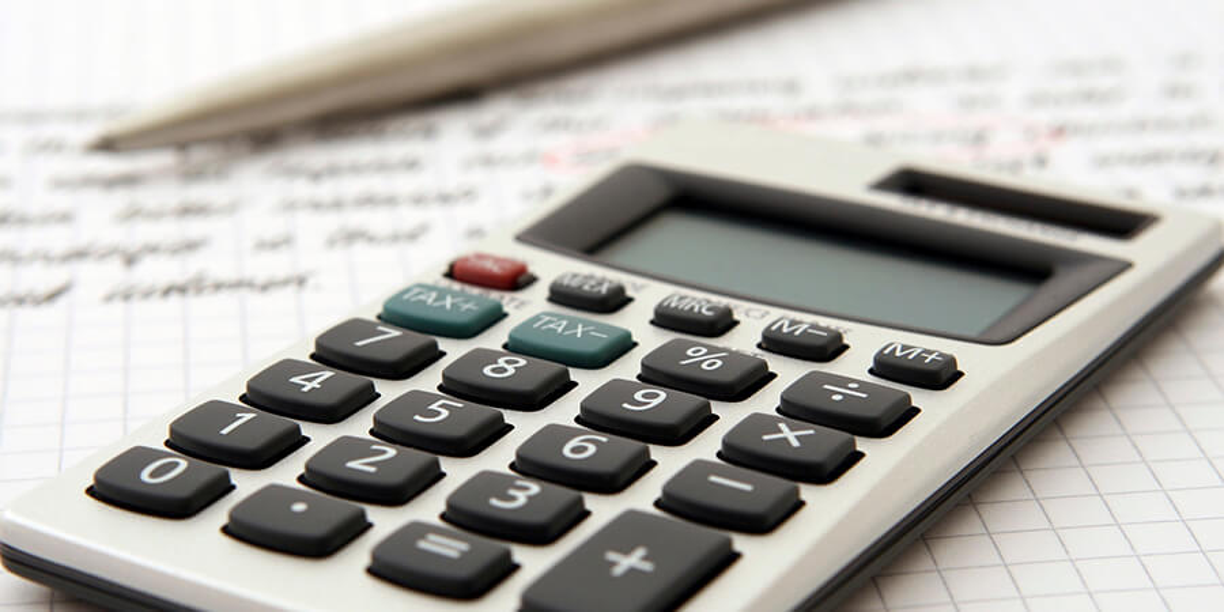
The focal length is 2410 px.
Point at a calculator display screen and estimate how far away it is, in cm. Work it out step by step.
Pixel: (820, 268)
Edge pixels: (604, 244), (1028, 297)
Size in the image = √((1028 − 604)² + (297 − 244)²) = 427 px
Real size ≈ 4.0 cm
Distance from the camera = focal length × real size / size in the image = 2410 × 4.0 / 427 = 22.6 cm
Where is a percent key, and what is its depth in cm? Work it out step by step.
Pixel: (705, 370)
Edge pixels: (642, 362), (771, 377)
Size in the image = √((771 − 642)² + (377 − 362)²) = 130 px
Real size ≈ 1.1 cm
Distance from the camera = focal length × real size / size in the image = 2410 × 1.1 / 130 = 20.4 cm
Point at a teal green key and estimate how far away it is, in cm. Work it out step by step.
Pixel: (570, 340)
Edge pixels: (510, 335), (633, 346)
Size in the image = √((633 − 510)² + (346 − 335)²) = 123 px
Real size ≈ 1.0 cm
Distance from the camera = focal length × real size / size in the image = 2410 × 1.0 / 123 = 19.6 cm
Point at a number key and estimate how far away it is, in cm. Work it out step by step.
Pixel: (370, 471)
Edge pixels: (306, 467), (441, 475)
Size in the image = √((441 − 306)² + (475 − 467)²) = 135 px
Real size ≈ 1.0 cm
Distance from the camera = focal length × real size / size in the image = 2410 × 1.0 / 135 = 17.9 cm
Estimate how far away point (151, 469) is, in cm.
18.4
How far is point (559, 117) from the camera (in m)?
0.298
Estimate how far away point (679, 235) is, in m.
0.233
